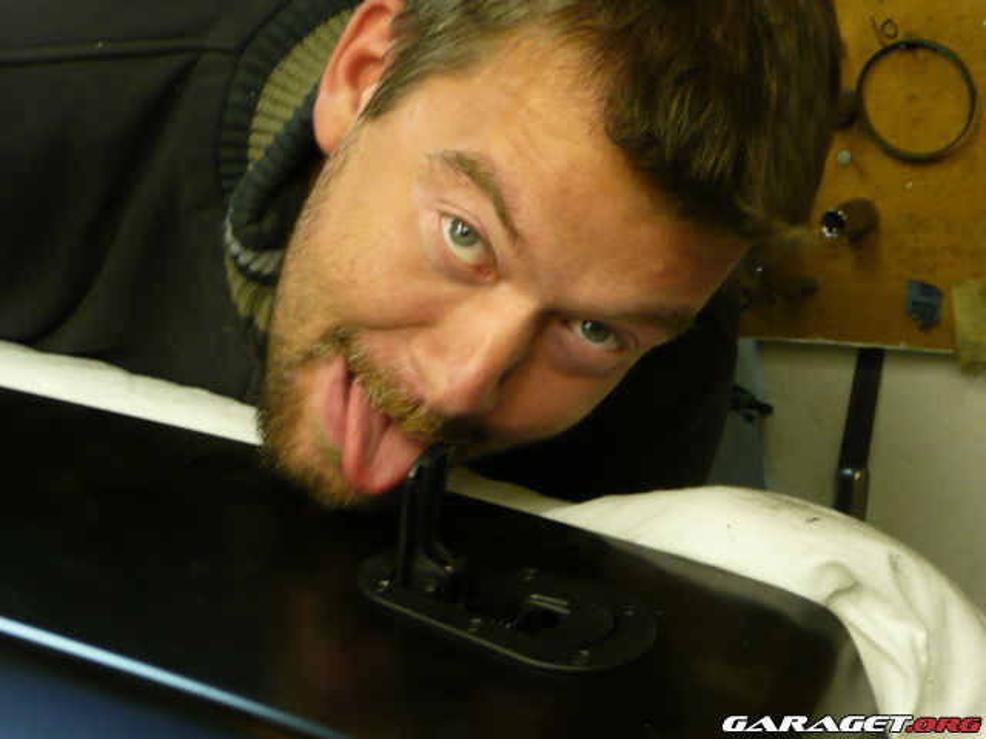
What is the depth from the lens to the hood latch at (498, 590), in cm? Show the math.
Opposite edges: (407, 475), (640, 658)
True size across the line of sight ≈ 11.1 cm
Size in the image = √((640 − 407)² + (658 − 475)²) = 296 px
Focal length ≈ 2390 px
Depth = focal length × true size ÷ size in the image = 2390 × 11.1 ÷ 296 = 89.6 cm
